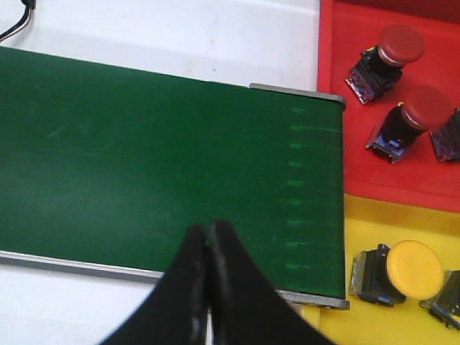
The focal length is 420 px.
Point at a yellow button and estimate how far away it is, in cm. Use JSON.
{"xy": [415, 268], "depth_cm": 27.9}
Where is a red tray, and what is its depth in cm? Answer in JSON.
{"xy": [364, 2], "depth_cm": 46.3}
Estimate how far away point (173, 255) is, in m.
0.275
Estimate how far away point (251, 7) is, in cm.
45.7
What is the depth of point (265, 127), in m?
0.321
